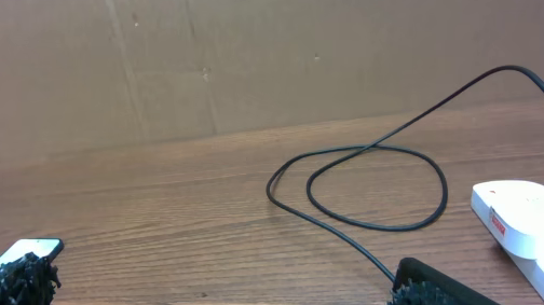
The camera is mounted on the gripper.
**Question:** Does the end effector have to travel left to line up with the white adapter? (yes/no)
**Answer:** no

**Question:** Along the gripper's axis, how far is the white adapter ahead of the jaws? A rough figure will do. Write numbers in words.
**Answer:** fifteen centimetres

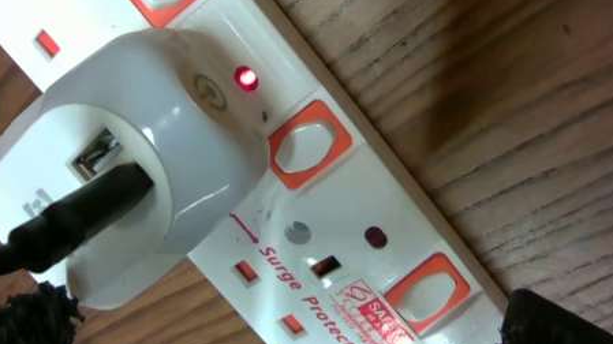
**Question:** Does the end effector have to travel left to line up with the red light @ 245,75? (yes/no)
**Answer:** yes

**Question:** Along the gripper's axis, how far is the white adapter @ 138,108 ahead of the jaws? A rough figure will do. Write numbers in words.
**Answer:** one centimetre

